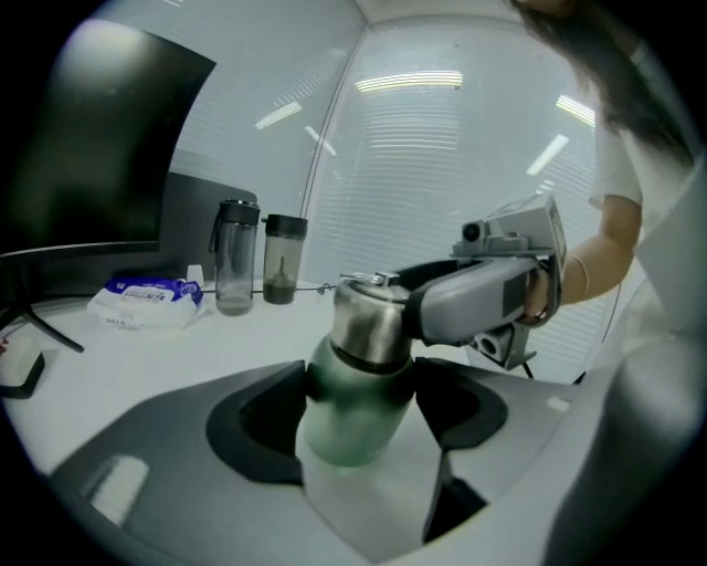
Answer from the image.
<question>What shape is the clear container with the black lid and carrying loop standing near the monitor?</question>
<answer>Tall and cylindrical</answer>
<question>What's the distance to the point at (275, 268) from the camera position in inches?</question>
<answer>13.1</answer>
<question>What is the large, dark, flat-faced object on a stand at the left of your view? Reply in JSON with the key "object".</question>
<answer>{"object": "monitor"}</answer>
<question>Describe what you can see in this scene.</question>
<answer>A white desk holds a pale green bottle with a silver metallic top, gripped between two dark jaws in the foreground while a second handheld gripper reaches its top from the right. Behind it are two clear drink containers with dark lids, a white and blue soft package and a dark monitor. A person in a white top is at the right, and glossy partition panels reflect the ceiling lights.</answer>
